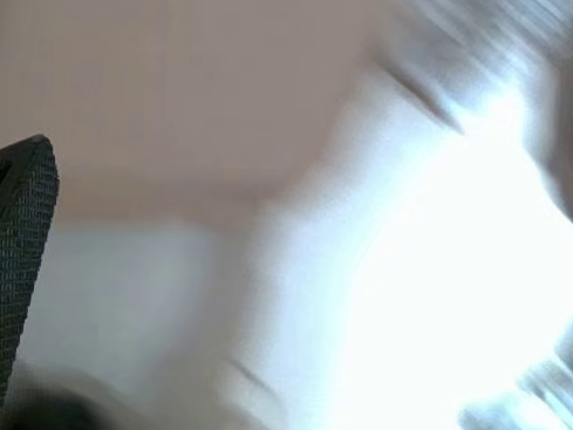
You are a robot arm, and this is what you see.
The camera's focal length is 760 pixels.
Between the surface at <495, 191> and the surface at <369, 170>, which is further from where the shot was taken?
surface at <495, 191>
